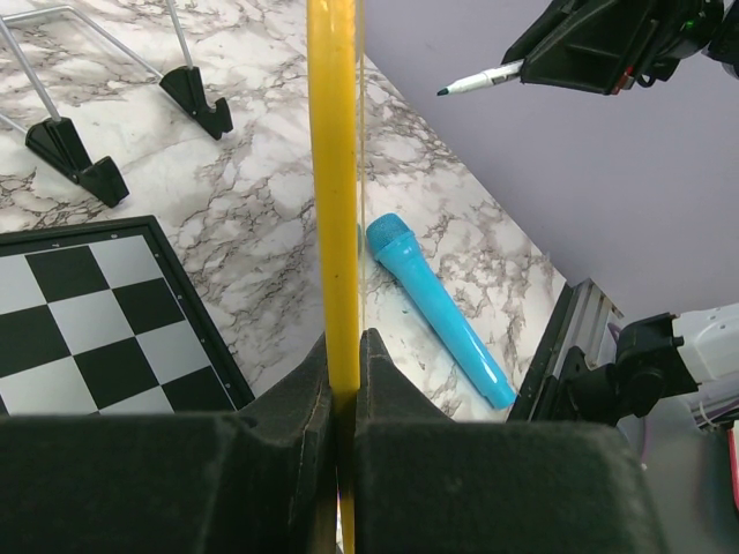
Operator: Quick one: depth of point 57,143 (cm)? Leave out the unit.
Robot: 31.4
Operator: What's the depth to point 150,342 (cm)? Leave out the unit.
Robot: 28.7
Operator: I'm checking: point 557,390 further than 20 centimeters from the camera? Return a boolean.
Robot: true
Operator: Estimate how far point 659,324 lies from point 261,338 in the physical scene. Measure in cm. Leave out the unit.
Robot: 42.6
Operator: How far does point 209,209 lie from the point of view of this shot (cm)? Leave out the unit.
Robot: 39.8
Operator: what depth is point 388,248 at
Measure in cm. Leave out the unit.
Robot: 46.4
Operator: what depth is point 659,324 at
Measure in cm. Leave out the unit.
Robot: 49.3
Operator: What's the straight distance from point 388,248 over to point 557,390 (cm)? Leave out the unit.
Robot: 29.3
